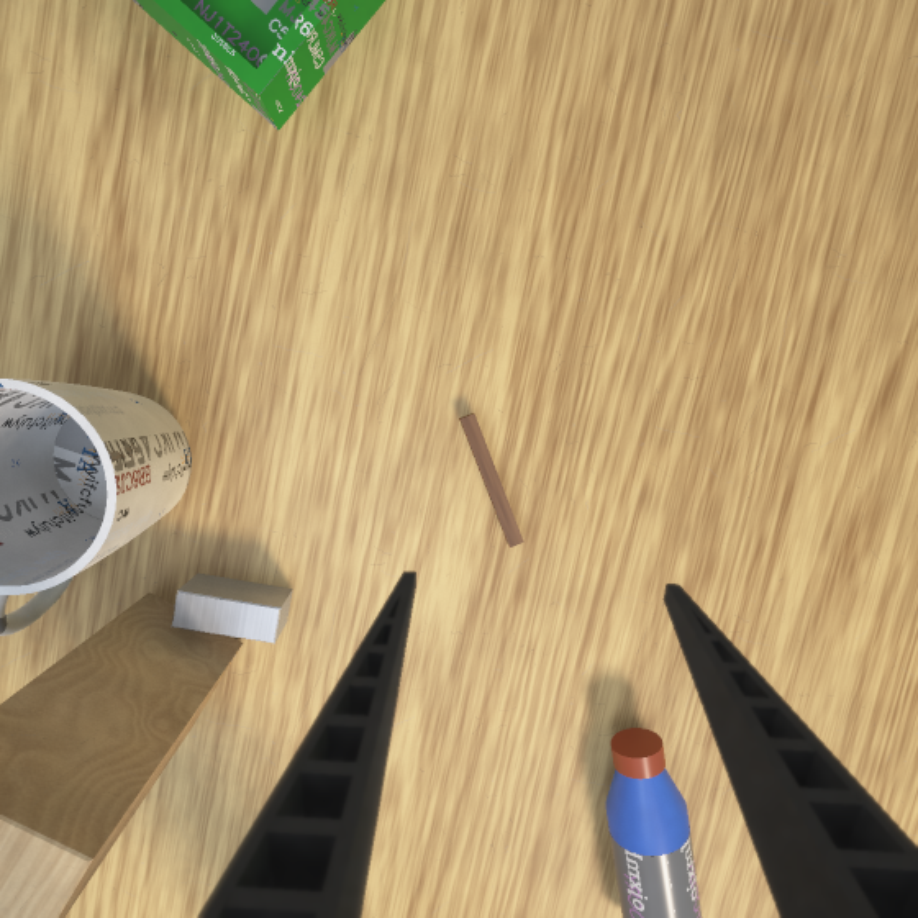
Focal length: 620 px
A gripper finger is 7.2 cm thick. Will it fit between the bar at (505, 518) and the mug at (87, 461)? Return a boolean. True
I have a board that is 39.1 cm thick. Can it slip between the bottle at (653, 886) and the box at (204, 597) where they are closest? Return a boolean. False
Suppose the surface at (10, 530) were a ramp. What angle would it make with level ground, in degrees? 87
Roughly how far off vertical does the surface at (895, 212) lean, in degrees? 90
